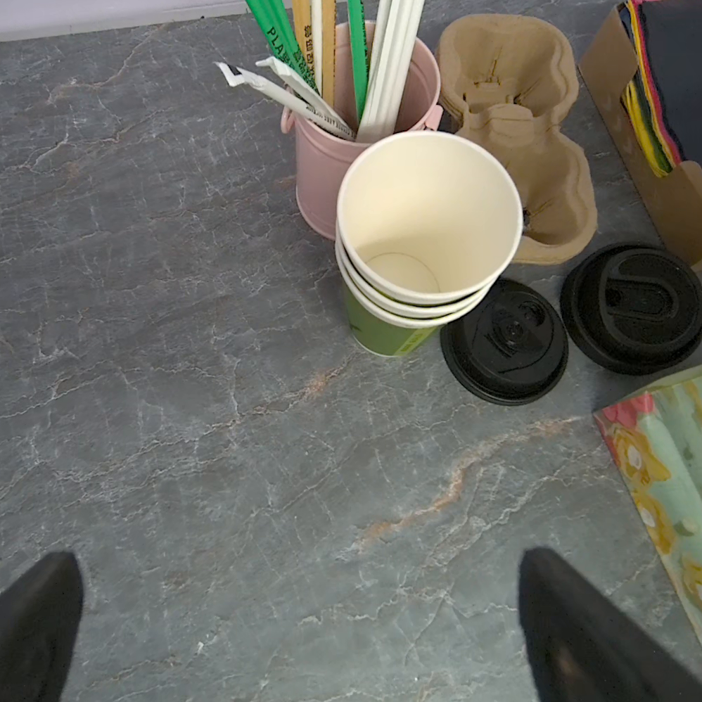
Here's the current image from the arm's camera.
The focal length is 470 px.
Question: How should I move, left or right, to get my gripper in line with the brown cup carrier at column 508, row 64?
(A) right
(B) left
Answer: A

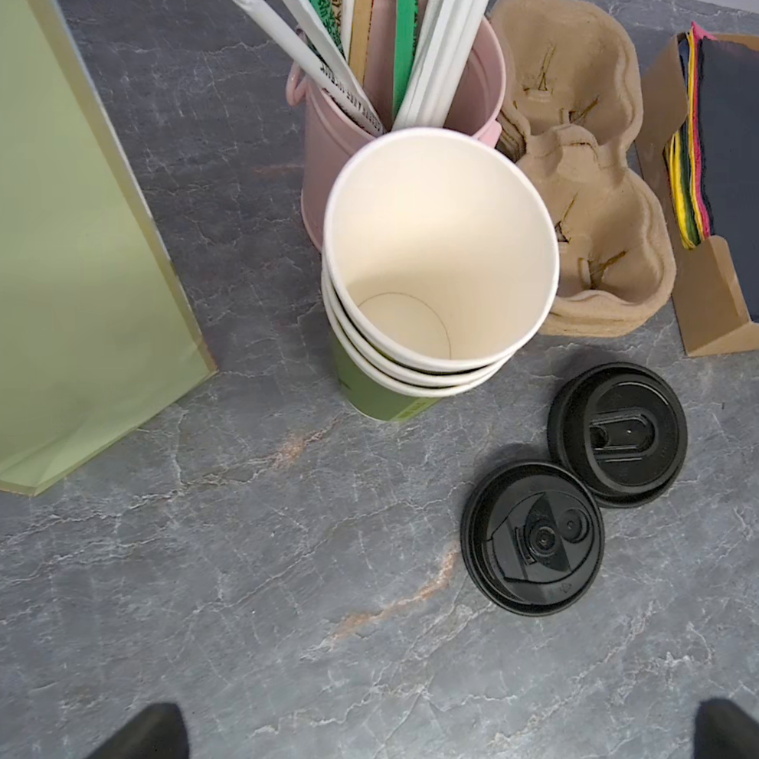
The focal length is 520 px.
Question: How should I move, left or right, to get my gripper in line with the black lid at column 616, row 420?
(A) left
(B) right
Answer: B

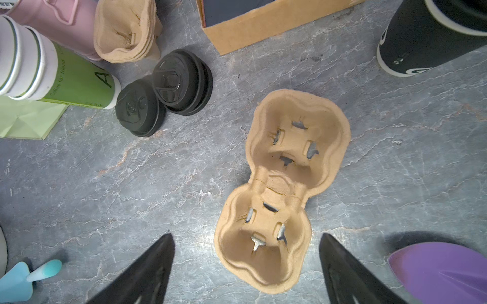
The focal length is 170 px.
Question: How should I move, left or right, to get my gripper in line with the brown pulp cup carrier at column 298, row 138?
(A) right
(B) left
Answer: A

